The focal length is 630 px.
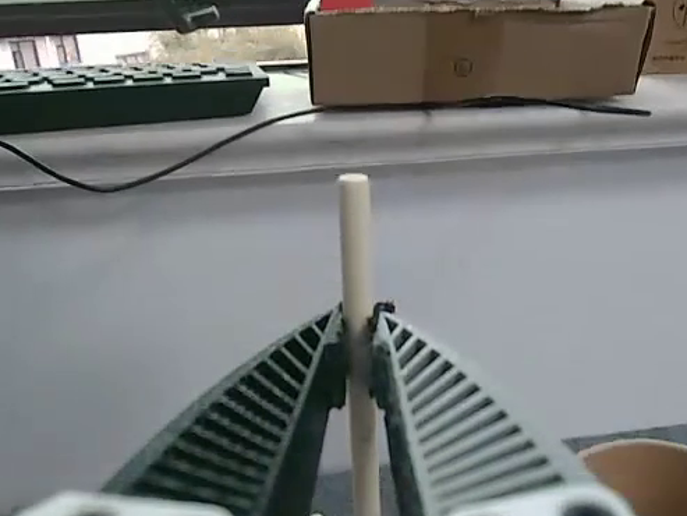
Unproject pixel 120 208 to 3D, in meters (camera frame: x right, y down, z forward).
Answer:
(-0.131, -0.029, 0.375)

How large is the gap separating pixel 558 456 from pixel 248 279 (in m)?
0.33

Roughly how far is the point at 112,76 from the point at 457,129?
0.19 meters

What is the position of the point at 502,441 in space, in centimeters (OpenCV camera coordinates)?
(2.3, 2.6, 9.1)

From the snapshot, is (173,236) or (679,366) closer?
(173,236)

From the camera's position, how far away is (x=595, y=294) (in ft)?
1.44

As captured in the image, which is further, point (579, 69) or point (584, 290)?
point (584, 290)

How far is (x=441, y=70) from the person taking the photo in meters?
0.33

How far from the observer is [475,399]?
0.10m

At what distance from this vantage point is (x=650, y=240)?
0.42 m

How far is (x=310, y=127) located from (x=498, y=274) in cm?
17.1

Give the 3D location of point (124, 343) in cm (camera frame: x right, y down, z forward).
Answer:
(-14.1, 5.5, 41.5)

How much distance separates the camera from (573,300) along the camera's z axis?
43.8cm

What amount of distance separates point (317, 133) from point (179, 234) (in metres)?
0.11

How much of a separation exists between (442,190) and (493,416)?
0.999 ft

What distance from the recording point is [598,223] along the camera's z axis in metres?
0.41

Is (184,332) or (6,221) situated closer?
(6,221)

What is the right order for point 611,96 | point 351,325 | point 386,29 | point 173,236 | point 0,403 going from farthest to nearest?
1. point 0,403
2. point 173,236
3. point 611,96
4. point 386,29
5. point 351,325

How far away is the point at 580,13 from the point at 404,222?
0.511 feet

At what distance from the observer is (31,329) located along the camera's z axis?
0.40 meters

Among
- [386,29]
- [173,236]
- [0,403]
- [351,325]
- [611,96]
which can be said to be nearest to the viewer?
[351,325]

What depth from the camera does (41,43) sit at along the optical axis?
0.66m

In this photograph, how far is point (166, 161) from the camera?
332 mm
